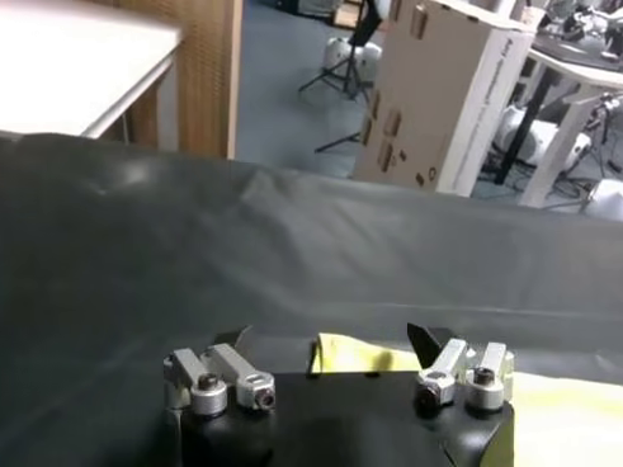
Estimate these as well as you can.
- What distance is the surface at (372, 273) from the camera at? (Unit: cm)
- It's 29.5 centimeters away.
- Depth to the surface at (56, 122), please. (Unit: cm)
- That's 41.5 centimeters.
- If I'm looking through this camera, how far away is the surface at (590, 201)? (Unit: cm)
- Around 190.5 centimeters.
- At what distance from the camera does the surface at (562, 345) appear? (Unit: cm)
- It's roughly 26.9 centimeters from the lens.
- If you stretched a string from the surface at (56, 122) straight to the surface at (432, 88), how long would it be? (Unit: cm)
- I'd say 97.1 centimeters.
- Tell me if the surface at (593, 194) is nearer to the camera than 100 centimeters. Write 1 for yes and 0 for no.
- 0
